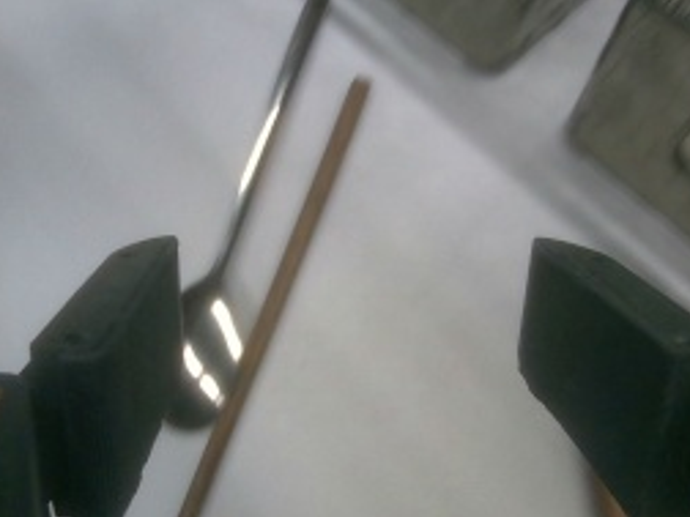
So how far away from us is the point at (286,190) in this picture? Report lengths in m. 0.224 meters
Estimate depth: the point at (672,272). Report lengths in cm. 20.6 centimeters
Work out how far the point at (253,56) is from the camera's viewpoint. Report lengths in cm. 24.2 centimeters
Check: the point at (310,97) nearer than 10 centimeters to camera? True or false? false
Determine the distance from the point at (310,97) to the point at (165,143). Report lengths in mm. 61 millimeters
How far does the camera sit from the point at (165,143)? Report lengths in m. 0.233 meters
